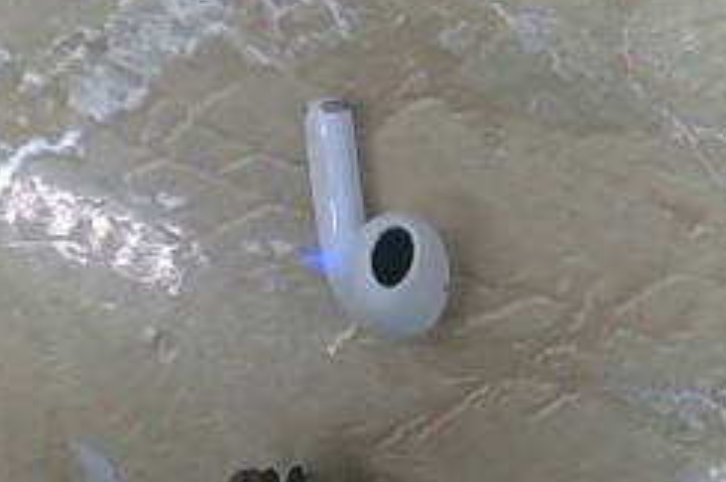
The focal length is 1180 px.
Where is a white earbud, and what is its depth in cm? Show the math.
Location: (385, 266)
Edges: (306, 151), (430, 329)
Size in pixels = sqrt((430 - 306)^2 + (329 - 151)^2) = 217 px
True size ≈ 2.8 cm
Distance from the camera = focal length * true size / size in pixels = 1180 * 2.8 / 217 = 15.2 cm
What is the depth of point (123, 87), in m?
0.156
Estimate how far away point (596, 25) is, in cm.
14.2
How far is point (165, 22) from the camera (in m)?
0.153
